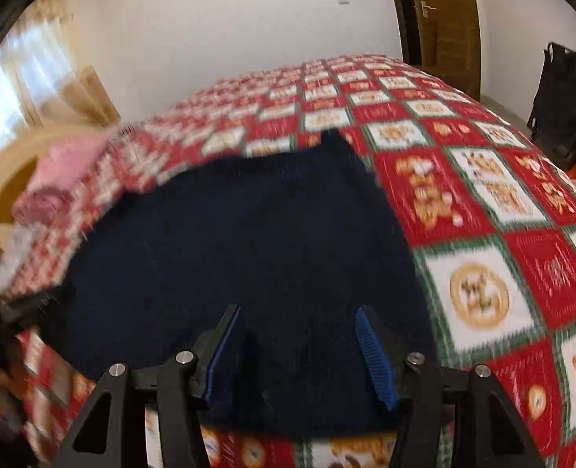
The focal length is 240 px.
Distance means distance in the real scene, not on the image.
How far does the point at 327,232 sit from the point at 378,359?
0.112 meters

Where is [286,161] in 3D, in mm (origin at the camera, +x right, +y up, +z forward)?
(-2, 78, 250)

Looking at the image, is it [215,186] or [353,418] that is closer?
[353,418]

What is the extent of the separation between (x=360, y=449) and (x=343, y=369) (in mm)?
54

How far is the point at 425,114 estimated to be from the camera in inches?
12.46

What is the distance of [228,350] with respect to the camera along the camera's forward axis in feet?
0.282

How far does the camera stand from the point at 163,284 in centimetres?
18.8

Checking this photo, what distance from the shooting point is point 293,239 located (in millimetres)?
181

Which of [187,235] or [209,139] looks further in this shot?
[209,139]

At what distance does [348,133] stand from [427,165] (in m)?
0.131

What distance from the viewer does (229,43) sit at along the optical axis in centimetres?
143.4

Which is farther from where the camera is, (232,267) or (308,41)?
(308,41)

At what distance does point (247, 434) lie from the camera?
0.112 metres

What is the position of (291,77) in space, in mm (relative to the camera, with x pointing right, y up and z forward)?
(5, 554, 729)

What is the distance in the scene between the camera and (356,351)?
0.119 metres

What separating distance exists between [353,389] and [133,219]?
315 mm

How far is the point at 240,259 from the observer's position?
0.184 m
